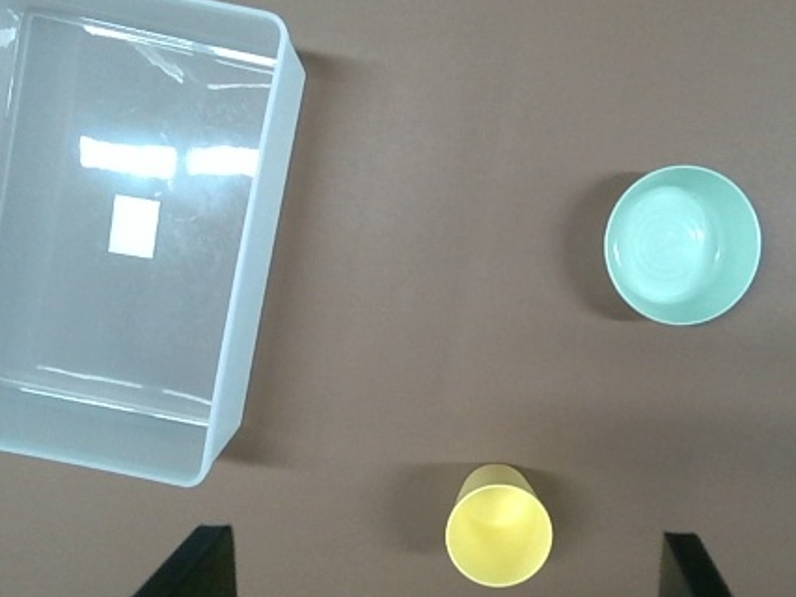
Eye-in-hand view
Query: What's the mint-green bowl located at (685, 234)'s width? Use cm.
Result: 11.8 cm
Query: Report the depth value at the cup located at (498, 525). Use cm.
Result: 58.8 cm
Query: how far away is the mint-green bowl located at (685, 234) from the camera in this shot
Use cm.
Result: 58.7 cm
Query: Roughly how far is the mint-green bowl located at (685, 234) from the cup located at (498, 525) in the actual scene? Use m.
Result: 0.281 m
